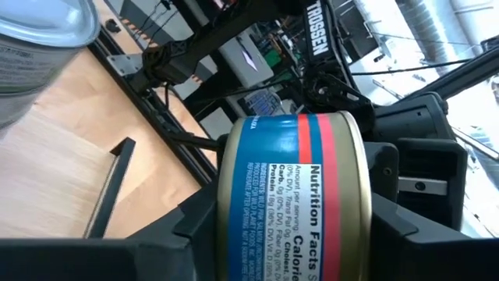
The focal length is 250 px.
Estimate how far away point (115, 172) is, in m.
0.245
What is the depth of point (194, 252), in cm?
6.1
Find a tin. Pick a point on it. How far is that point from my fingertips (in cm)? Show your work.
Where the fingertips would meet: at (274, 187), depth ≈ 11.0 cm
Tin: at (293, 217), depth ≈ 7.2 cm
Forward = object depth - fingertip depth = 7.2 - 11.0 = -3.8 cm
Right of the fingertips ≈ 0.2 cm
Down from the fingertips ≈ 0.2 cm
Total distance = √(forward² + right² + down²) = √((-3.8)² + 0.2² + 0.2²) = 3.8 cm
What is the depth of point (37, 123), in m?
0.239
